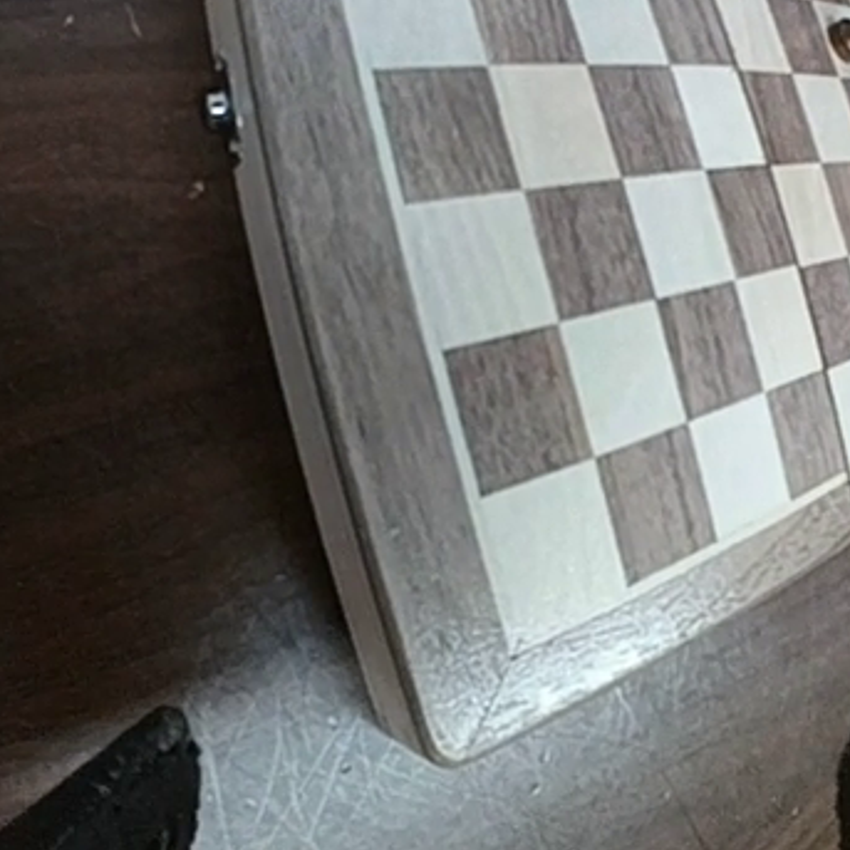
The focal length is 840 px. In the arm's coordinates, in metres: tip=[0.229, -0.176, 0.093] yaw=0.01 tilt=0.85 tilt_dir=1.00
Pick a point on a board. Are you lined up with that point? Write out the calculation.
Board: pixel (630, 377)
Spot straight below the gripper: (308, 671)
Error right in the picture ~ 0.066 m
Error up in the picture ~ 0.066 m
Picture right, in the arm's axes = (cos(yaw), sin(yaw)) = (cos(0.01), sin(0.01)) = (1.000, 0.010)
Picture up, in the arm's axes = (-sin(yaw), cos(yaw)) = (-0.010, 1.000)
Move = error right * picture right + error up * picture up = 0.066 * (1.000, 0.010) + 0.066 * (-0.010, 1.000) = (0.065, 0.067) m
Goal = tip + move = (0.229, -0.176) + (0.065, 0.067) = (0.294, -0.109) m
Distance to move = sqrt(0.065**2 + 0.067**2) = 0.093 m
Lined up (within 0.02 m)? 0.093 >= 0.02, so no
